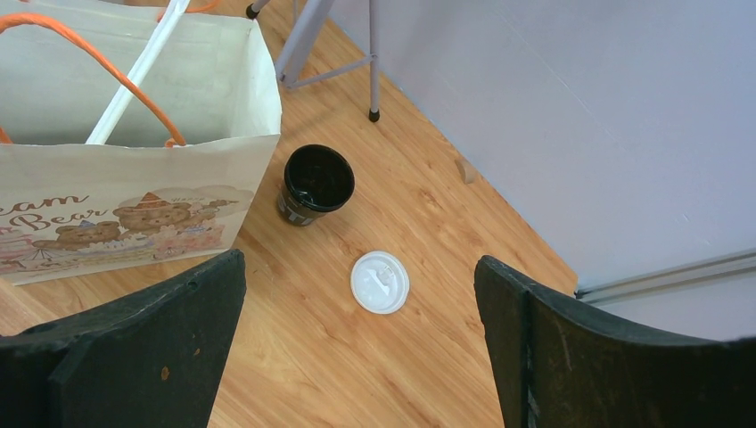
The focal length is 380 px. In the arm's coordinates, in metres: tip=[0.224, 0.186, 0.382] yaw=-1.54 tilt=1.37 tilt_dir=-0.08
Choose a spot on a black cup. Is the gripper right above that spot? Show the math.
Black cup: at (318, 176)
Where the gripper would land: (223, 355)
Offset right in the picture: about 0.078 m
Offset up in the picture: about 0.232 m
Picture right, in the arm's axes = (cos(yaw), sin(yaw)) = (cos(-1.54), sin(-1.54)) = (0.031, -1.000)
Picture up, in the arm's axes = (-sin(yaw), cos(yaw)) = (1.000, 0.031)
Move = offset right * picture right + offset up * picture up = 0.078 * (0.031, -1.000) + 0.232 * (1.000, 0.031) = (0.234, -0.071) m
Target = tip + move = (0.224, 0.186) + (0.234, -0.071) = (0.458, 0.115) m
Length of the move = sqrt(0.234^2 + (-0.071)^2) = 0.245 m
Lined up (within 0.02 m)? 0.245 >= 0.02, so no
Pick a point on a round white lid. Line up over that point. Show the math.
Round white lid: at (379, 272)
Where the gripper would land: (223, 355)
Offset right in the picture: about 0.202 m
Offset up in the picture: about 0.128 m
Picture right, in the arm's axes = (cos(yaw), sin(yaw)) = (cos(-1.54), sin(-1.54)) = (0.031, -1.000)
Picture up, in the arm's axes = (-sin(yaw), cos(yaw)) = (1.000, 0.031)
Move = offset right * picture right + offset up * picture up = 0.202 * (0.031, -1.000) + 0.128 * (1.000, 0.031) = (0.134, -0.198) m
Target = tip + move = (0.224, 0.186) + (0.134, -0.198) = (0.358, -0.012) m
Length of the move = sqrt(0.134^2 + (-0.198)^2) = 0.239 m
Lined up to begin with (within 0.02 m)? 0.239 >= 0.02, so no
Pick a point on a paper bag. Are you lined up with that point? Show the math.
Paper bag: at (132, 202)
Where the gripper would land: (223, 355)
Offset right in the picture: about -0.107 m
Offset up in the picture: about 0.089 m
Picture right, in the arm's axes = (cos(yaw), sin(yaw)) = (cos(-1.54), sin(-1.54)) = (0.031, -1.000)
Picture up, in the arm's axes = (-sin(yaw), cos(yaw)) = (1.000, 0.031)
Move = offset right * picture right + offset up * picture up = -0.107 * (0.031, -1.000) + 0.089 * (1.000, 0.031) = (0.086, 0.110) m
Target = tip + move = (0.224, 0.186) + (0.086, 0.110) = (0.310, 0.296) m
Length of the move = sqrt(0.086^2 + 0.110^2) = 0.140 m
Lined up (within 0.02 m)? 0.140 >= 0.02, so no
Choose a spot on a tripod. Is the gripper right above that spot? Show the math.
Tripod: at (308, 22)
Where the gripper would land: (223, 355)
Offset right in the picture: about 0.006 m
Offset up in the picture: about 0.335 m
Picture right, in the arm's axes = (cos(yaw), sin(yaw)) = (cos(-1.54), sin(-1.54)) = (0.031, -1.000)
Picture up, in the arm's axes = (-sin(yaw), cos(yaw)) = (1.000, 0.031)
Move = offset right * picture right + offset up * picture up = 0.006 * (0.031, -1.000) + 0.335 * (1.000, 0.031) = (0.335, 0.004) m
Target = tip + move = (0.224, 0.186) + (0.335, 0.004) = (0.559, 0.190) m
Length of the move = sqrt(0.335^2 + 0.004^2) = 0.335 m
Lined up (within 0.02 m)? 0.335 >= 0.02, so no
